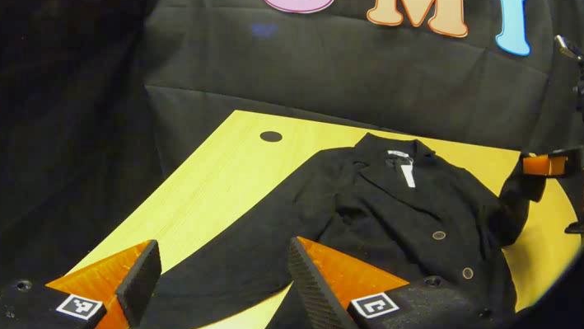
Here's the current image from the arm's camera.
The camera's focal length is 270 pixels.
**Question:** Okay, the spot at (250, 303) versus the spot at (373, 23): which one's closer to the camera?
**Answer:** the spot at (250, 303)

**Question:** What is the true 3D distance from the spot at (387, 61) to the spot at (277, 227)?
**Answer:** about 25.5 in

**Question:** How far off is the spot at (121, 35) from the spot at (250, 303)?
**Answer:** about 32.0 in

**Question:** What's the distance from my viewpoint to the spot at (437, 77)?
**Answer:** about 27.5 in

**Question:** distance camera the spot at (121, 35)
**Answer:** about 21.8 in

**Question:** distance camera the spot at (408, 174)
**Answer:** about 18.9 in

